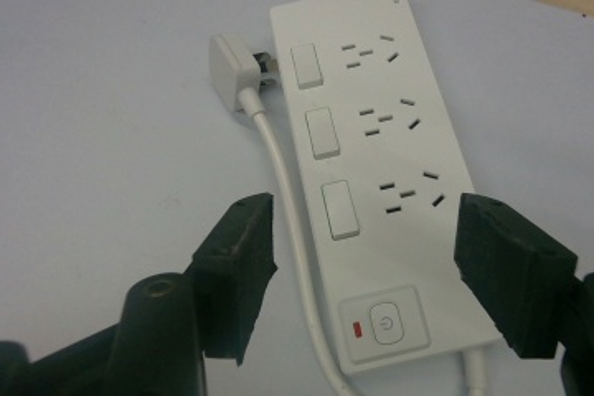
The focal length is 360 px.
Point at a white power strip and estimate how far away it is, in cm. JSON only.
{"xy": [372, 180], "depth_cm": 18.5}
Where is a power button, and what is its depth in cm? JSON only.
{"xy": [383, 324], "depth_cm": 16.4}
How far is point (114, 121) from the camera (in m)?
0.234
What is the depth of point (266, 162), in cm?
21.9
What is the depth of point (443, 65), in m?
0.229
